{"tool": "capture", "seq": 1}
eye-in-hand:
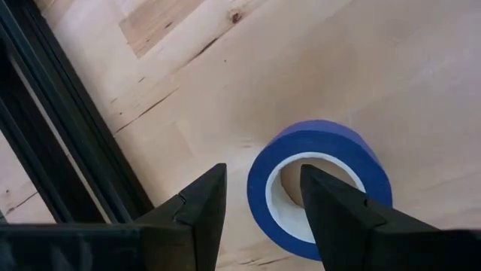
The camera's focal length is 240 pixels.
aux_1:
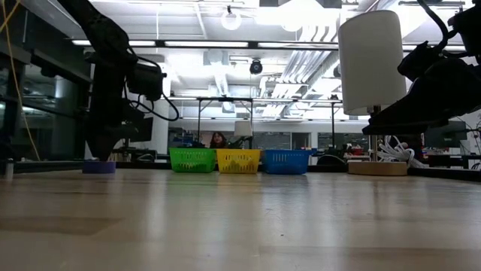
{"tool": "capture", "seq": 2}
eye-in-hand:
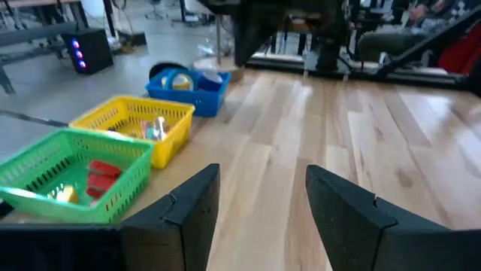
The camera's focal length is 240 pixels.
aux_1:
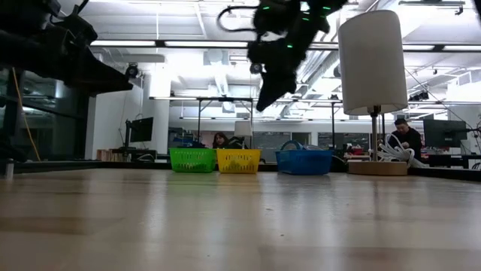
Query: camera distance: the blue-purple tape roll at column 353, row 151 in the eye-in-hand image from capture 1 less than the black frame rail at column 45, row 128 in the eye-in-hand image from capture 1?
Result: Yes.
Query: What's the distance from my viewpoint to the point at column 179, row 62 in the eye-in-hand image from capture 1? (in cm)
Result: 14.1
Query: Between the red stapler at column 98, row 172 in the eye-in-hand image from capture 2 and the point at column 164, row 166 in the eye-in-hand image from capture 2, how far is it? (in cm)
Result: 8.4
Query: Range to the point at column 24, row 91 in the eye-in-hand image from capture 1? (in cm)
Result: 16.5
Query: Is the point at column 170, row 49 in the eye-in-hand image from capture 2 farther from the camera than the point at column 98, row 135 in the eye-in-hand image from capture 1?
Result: Yes.
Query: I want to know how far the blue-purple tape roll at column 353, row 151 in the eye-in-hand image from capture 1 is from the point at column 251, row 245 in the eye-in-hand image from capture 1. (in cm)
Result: 9.0
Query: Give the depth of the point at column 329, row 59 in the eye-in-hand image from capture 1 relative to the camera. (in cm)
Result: 11.5
